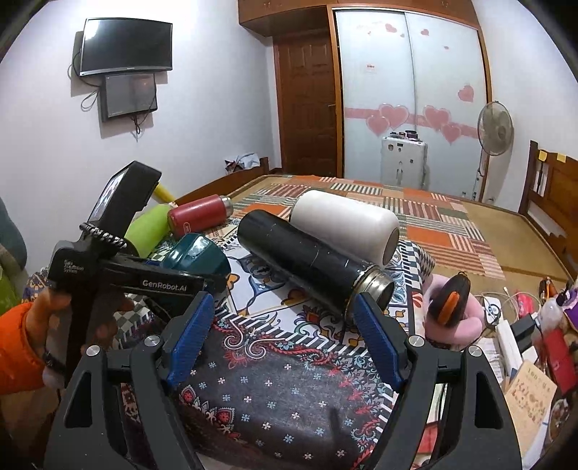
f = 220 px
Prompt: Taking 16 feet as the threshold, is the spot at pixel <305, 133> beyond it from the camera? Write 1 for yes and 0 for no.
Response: 0

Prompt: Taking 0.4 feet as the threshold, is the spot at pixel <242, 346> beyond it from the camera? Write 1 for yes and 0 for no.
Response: 1

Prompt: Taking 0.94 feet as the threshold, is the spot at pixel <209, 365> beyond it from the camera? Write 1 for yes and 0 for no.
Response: 0

